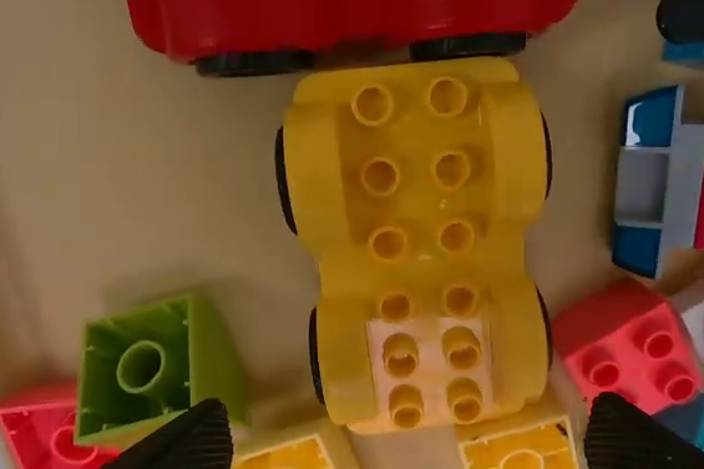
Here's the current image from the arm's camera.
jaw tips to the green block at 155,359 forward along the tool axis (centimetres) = 3.7
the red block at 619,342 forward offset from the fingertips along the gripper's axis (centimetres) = 3.9
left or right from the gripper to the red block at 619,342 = right
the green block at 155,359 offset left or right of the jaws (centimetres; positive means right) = -7.1
